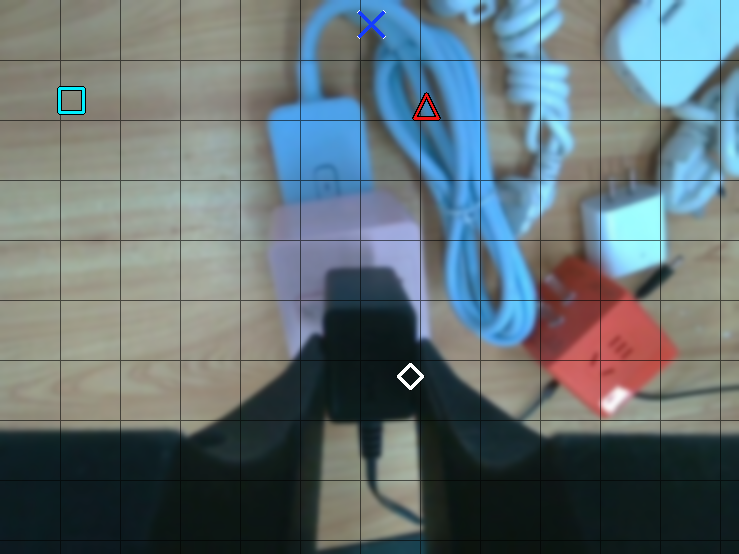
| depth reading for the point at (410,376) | 0.134 m. |
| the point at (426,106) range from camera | 0.235 m. |
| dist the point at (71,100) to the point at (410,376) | 0.209 m. |
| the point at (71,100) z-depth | 0.232 m. |
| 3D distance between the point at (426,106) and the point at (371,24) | 0.043 m. |
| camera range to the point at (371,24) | 0.222 m. |
